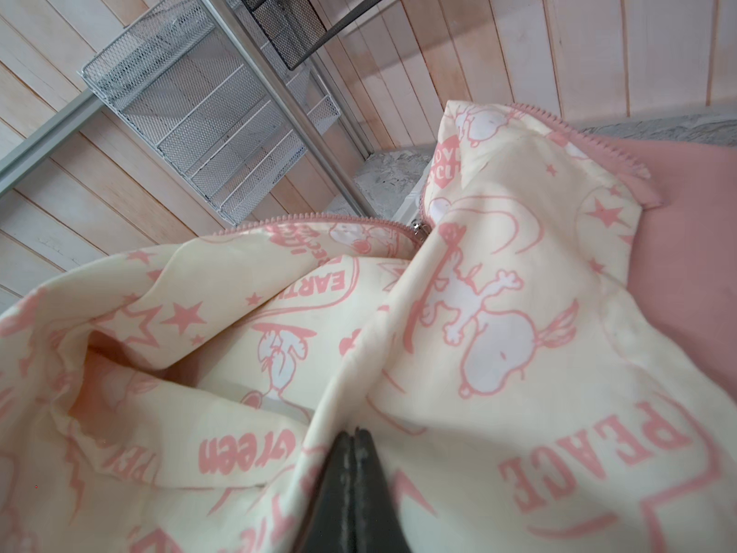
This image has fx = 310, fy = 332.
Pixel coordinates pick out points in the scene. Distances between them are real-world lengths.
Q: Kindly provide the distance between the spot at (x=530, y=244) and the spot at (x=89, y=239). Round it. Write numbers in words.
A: Seventy-six centimetres.
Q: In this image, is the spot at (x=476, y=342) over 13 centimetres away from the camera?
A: No.
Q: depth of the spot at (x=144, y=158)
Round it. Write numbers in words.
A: Fifty-nine centimetres.
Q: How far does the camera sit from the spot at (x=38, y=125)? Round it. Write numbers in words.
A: Fifty centimetres.
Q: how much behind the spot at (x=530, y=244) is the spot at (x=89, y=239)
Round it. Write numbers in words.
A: Forty-six centimetres.
